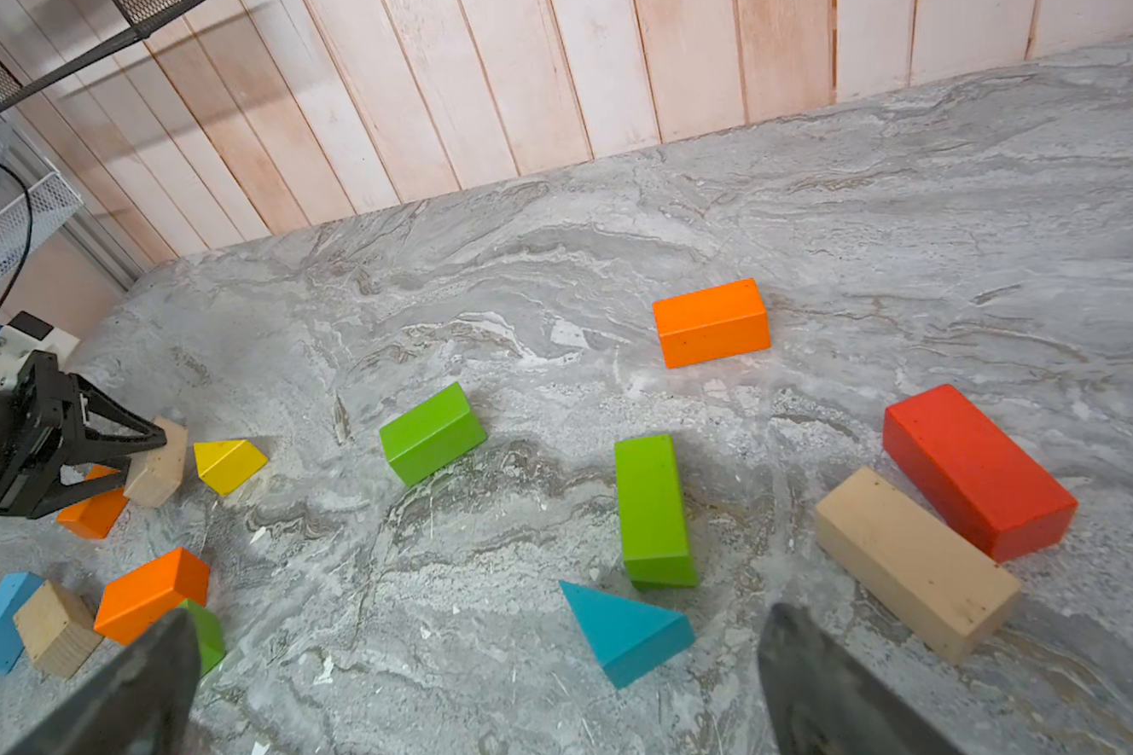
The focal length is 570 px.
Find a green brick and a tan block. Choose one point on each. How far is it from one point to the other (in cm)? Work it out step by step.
Green brick: pixel (433, 433), depth: about 36.2 cm
Tan block: pixel (945, 589), depth: about 20.5 cm
Gap across the image: about 19.9 cm
Depth gap = 36.2 - 20.5 = 15.7 cm
Straight-line distance = sqrt(gap across the image^2 + depth gap^2) = sqrt(19.9^2 + 15.7^2) = 25.3 cm
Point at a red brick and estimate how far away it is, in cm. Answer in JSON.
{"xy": [996, 497], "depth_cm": 21.7}
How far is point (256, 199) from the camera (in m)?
0.75
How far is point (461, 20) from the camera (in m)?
0.52
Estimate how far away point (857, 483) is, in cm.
24.1
